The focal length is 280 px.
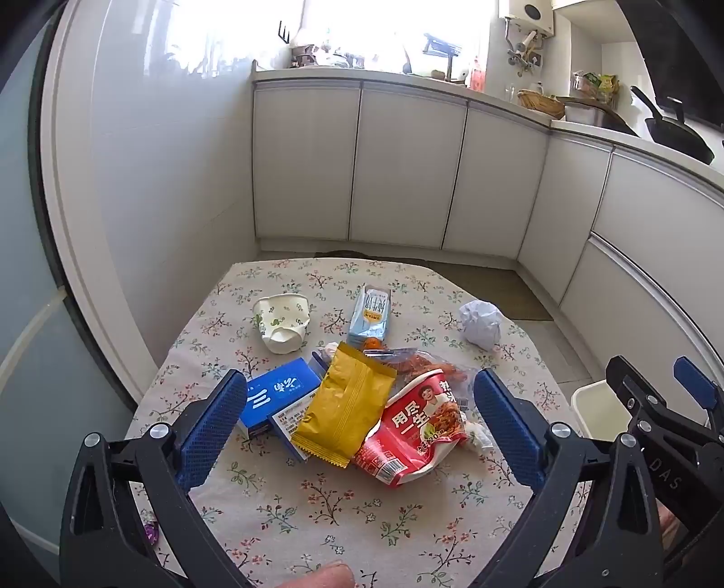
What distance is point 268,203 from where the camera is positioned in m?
1.030

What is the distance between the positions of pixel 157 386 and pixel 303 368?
21.6cm

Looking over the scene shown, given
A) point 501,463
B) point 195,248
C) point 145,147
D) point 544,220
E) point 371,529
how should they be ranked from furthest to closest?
point 544,220 > point 195,248 > point 145,147 > point 501,463 > point 371,529

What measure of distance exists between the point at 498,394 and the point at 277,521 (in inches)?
9.66

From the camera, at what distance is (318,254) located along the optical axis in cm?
117.5

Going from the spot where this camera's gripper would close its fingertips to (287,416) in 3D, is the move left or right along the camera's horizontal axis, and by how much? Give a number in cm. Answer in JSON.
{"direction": "left", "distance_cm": 7.2}

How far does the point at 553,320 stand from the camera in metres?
0.942

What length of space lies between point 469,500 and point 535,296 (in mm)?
1091

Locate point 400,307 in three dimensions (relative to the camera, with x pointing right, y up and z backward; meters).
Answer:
(0.066, -0.021, -0.483)

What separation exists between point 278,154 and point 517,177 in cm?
96.3

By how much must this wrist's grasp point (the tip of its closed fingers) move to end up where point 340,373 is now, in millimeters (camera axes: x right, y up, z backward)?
(-22, -47, -156)

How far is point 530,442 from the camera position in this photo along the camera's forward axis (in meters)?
0.063

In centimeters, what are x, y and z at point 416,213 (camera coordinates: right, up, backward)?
(21.4, 32.8, -106.5)

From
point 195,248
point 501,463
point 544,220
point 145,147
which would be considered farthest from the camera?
point 544,220

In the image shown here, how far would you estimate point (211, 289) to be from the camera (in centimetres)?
74.6

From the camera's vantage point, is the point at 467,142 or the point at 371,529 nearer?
the point at 371,529

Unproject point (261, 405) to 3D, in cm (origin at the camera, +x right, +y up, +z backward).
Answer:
(-10.5, -11.4, -26.2)

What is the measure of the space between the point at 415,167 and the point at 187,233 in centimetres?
80.5

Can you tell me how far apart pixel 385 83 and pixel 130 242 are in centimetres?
91.5

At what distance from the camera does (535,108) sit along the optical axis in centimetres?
84.0

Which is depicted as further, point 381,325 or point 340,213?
point 340,213

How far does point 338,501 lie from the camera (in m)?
0.220

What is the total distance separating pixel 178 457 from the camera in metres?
0.057

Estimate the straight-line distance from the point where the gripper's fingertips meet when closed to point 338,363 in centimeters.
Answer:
17.1

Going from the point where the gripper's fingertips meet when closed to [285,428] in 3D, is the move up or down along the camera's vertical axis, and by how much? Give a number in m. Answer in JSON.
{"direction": "down", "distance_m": 0.091}

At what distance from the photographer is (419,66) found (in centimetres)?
100.6

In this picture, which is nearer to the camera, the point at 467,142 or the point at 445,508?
the point at 445,508
